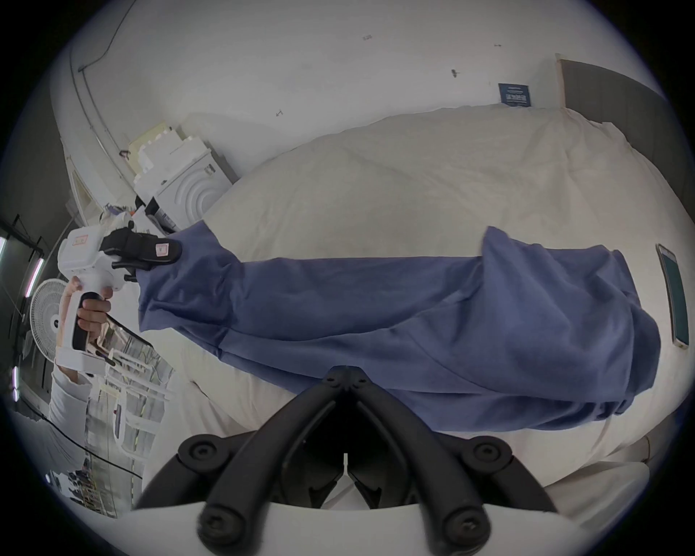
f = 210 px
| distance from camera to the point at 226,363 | 9 inches |
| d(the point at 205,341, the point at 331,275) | 8 inches |
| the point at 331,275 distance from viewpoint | 9 inches |
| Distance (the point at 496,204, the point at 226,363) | 17 inches |
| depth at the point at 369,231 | 11 inches |
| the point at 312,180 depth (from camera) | 19 inches |
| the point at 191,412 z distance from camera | 9 inches |
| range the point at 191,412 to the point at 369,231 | 16 inches |
